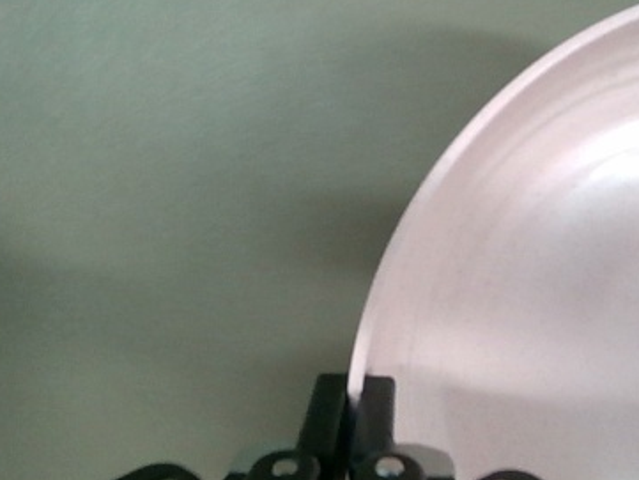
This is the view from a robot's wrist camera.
Input: How far off is point (590,363) from whoever took this picture?
A: 12.2 inches B: 7.2 inches
Output: B: 7.2 inches
Input: Identify the one closer to the camera: point (169,301) or point (455,348).
A: point (169,301) B: point (455,348)
Output: B: point (455,348)
Input: Estimate how far from the lens point (618,96) is.
A: 6.0 inches B: 3.0 inches C: 12.0 inches
Output: A: 6.0 inches
Input: Which is the more distant of point (363,69) and point (514,312)?
A: point (363,69) B: point (514,312)
Output: A: point (363,69)
Input: Tell me how far into the scene point (473,348) sits, measured from the camera.
A: 3.4 inches B: 6.9 inches
Output: B: 6.9 inches
Input: Measure how far point (363,69) and point (455,348) are from each other.
A: 4.9 inches B: 9.7 inches C: 2.5 inches D: 1.2 inches
Output: A: 4.9 inches
Input: Distance of point (169,301) relative to point (514,312)?
A: 5.8 inches B: 11.8 inches C: 2.8 inches
Output: A: 5.8 inches
Input: How far apart, point to point, are point (590,363) and point (473,348)?
A: 0.5 inches B: 1.4 inches C: 2.5 inches D: 0.8 inches
Output: B: 1.4 inches
